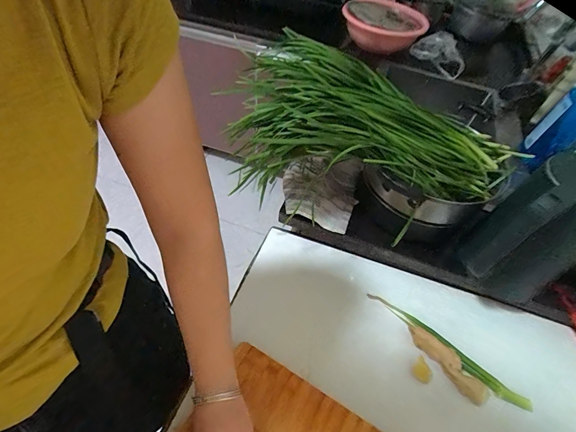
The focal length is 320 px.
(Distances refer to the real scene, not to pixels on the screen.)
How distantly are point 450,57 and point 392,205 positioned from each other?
0.897 metres

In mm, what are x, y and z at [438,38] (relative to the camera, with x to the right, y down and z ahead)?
(572, -676, 1235)

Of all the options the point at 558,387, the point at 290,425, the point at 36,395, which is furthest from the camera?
the point at 558,387

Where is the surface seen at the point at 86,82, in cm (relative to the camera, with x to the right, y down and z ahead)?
(-13.6, -9.0, 21.9)

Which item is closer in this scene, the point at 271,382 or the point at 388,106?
the point at 271,382

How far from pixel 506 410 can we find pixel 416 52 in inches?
46.69

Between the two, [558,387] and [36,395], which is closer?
[36,395]

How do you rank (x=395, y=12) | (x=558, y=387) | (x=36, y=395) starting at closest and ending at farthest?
(x=36, y=395), (x=558, y=387), (x=395, y=12)

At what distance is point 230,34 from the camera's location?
136.6 centimetres

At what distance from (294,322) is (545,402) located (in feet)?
1.349

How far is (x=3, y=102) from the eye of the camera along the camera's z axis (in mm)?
181

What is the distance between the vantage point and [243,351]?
51.3 cm

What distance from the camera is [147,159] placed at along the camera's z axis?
0.306 m

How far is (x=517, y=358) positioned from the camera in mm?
550

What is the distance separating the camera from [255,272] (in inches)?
25.32

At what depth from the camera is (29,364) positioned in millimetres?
317

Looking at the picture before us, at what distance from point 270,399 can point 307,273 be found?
24.5 cm

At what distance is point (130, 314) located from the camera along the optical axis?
0.462 m

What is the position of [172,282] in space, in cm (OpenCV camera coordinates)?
(-13.4, 7.7, 37.7)

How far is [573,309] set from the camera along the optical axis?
56.7cm

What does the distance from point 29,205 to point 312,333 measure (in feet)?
1.616

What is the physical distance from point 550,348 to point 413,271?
25.1cm

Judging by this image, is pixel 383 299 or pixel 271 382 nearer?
pixel 271 382
